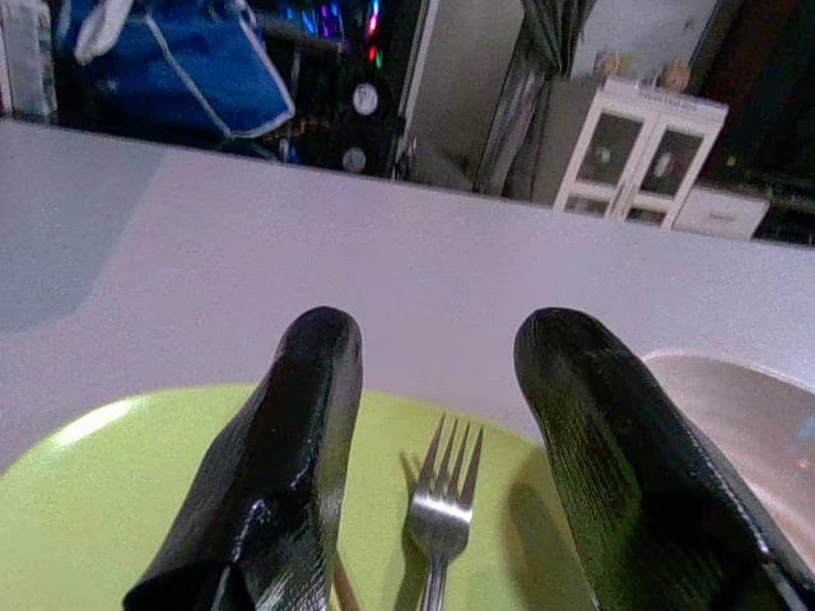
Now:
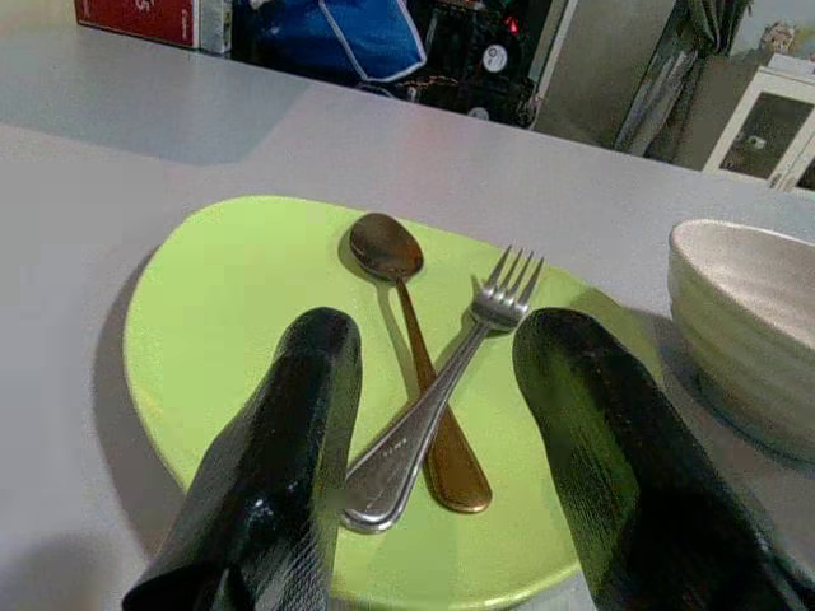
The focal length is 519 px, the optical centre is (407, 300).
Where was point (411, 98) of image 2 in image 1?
[284, 154]
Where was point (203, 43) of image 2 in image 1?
[17, 105]
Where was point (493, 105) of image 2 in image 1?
[368, 150]
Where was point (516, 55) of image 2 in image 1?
[386, 95]
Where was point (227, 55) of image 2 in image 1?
[53, 118]
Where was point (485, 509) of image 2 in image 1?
out of view
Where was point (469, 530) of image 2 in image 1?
out of view
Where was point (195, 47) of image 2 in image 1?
[7, 111]
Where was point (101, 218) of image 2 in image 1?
out of view
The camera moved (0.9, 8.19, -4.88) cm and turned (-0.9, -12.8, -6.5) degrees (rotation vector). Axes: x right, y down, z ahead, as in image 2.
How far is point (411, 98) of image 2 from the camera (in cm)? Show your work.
Same point in image 1: (284, 154)
Lens distortion: small
With the camera's turn undone = (284, 154) rotated by (0.9, 12.8, 6.5) degrees = (419, 142)
Parallax in y = 142 - 98 = 44 px
Pixels from centre = 142 - 300 = -158 px
Depth = (focal length * move down - pixels from centre * move ahead) / parallax = (519 * 8.19 - (-158) * (-4.88)) / 44 = (4250.61 - 771.04) / 44 = 3479.57 / 44 = 79.1 cm
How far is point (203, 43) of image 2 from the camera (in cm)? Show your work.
Same point in image 1: (17, 105)
Lens distortion: small
With the camera's turn undone = (17, 105) rotated by (0.9, 12.8, 6.5) degrees = (194, 88)
Parallax in y = 88 - 43 = 45 px
Pixels from centre = 88 - 300 = -212 px
Depth = (focal length * move down - pixels from centre * move ahead) / parallax = (519 * 8.19 - (-212) * (-4.88)) / 45 = (4250.61 - 1034.56) / 45 = 3216.05 / 45 = 71.5 cm
